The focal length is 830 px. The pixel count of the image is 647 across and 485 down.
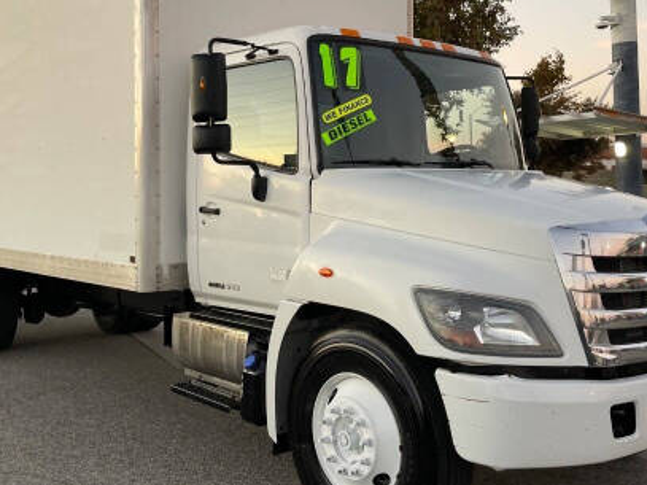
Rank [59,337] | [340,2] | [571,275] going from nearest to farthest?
[571,275], [340,2], [59,337]

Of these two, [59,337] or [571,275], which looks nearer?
[571,275]

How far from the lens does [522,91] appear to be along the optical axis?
5.41 metres

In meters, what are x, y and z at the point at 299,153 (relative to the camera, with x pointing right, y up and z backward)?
(-0.12, 0.47, -4.31)

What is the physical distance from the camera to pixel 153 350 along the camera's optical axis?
8.45 m

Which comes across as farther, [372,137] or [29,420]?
[29,420]

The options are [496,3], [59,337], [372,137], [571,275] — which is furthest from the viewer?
[496,3]

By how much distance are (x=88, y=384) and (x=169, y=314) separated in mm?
1785

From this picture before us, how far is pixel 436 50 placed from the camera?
16.0 ft

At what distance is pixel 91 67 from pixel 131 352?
3693 millimetres

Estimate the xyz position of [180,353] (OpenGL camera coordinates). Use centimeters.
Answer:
(-88, -68, -513)

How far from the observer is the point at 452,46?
16.5ft

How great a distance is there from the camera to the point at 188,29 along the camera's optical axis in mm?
5077

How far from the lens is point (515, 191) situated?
3930 mm

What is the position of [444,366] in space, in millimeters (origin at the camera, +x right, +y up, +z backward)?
(503, -513, -3484)

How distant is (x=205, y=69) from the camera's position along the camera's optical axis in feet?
13.6

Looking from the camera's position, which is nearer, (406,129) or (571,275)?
(571,275)

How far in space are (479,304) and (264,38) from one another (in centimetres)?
209

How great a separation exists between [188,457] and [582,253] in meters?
2.87

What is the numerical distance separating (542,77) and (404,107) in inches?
991

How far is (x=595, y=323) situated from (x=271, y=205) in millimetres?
1833

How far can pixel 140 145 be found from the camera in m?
4.99

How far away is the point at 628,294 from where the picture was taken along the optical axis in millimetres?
3504
